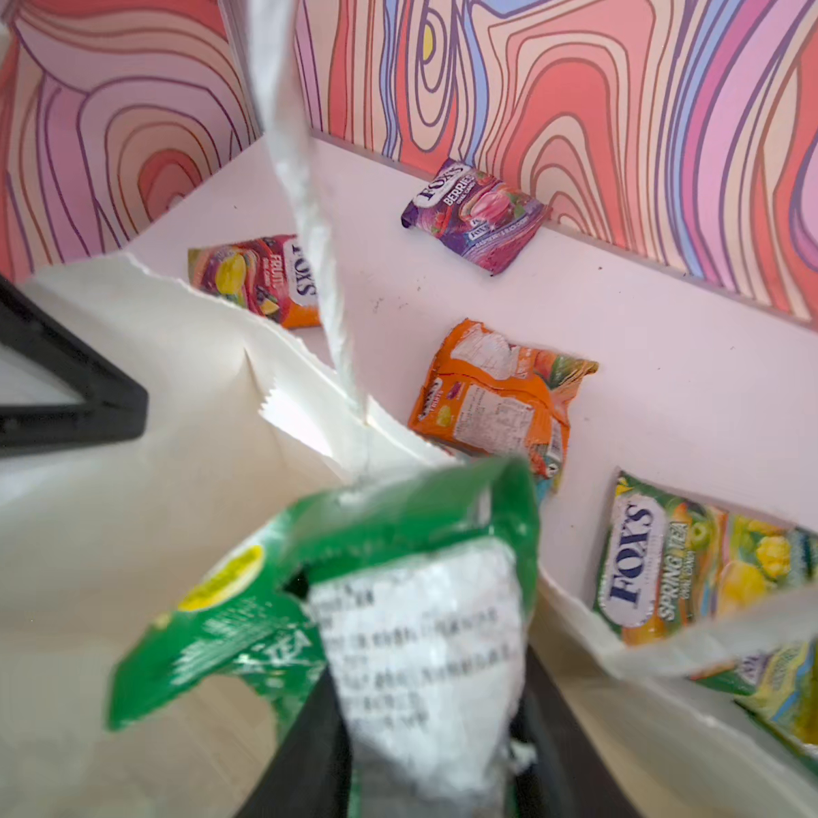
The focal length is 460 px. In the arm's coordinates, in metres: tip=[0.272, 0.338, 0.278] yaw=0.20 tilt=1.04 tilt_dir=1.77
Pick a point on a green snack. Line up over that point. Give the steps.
Green snack: at (363, 557)
Spot straight below the gripper: (418, 669)
Offset right in the picture ≈ -0.008 m
Offset up in the picture ≈ 0.012 m
Picture right, in the arm's axes = (cos(yaw), sin(yaw)) = (cos(0.20), sin(0.20)) = (0.980, 0.199)
Picture up, in the arm's axes = (-sin(yaw), cos(yaw)) = (-0.199, 0.980)
Move = offset right · picture right + offset up · picture up = -0.008 · (0.980, 0.199) + 0.012 · (-0.199, 0.980) = (-0.010, 0.010) m
Goal = tip + move = (0.272, 0.338) + (-0.010, 0.010) = (0.262, 0.348) m
Length of the move = √((-0.010)² + 0.010²) = 0.014 m
Already lined up (within 0.02 m)? 0.014 < 0.02, so yes
